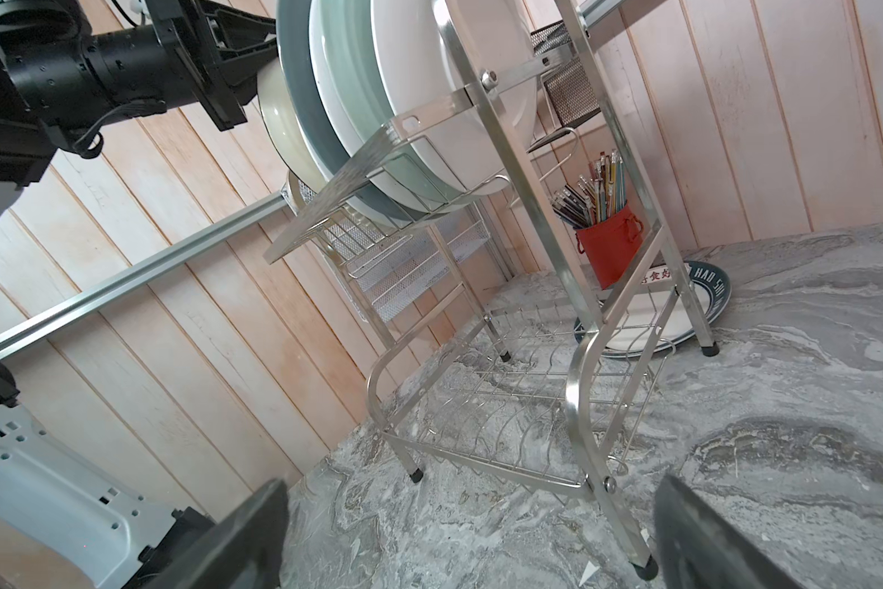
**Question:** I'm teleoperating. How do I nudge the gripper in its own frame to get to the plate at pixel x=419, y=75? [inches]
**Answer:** 1.1 in left, 3.6 in up, 7.9 in forward

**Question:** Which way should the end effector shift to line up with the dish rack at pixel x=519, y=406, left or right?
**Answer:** Right

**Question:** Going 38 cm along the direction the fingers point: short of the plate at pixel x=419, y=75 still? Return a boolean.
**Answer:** False

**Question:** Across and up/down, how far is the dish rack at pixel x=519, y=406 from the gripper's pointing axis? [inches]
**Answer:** 2.9 in right, 11.1 in down

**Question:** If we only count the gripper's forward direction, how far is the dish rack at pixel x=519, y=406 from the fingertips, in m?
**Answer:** 0.324 m

